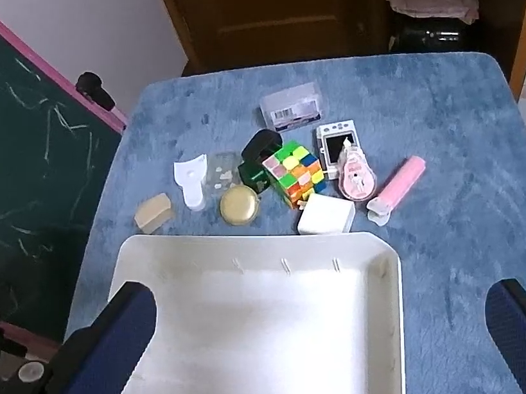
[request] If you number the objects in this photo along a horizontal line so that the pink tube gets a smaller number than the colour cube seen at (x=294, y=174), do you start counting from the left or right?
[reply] Right
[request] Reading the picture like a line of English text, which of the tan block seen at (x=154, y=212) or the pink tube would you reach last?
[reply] The pink tube
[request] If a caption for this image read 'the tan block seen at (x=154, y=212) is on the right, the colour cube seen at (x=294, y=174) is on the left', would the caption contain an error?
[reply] Yes
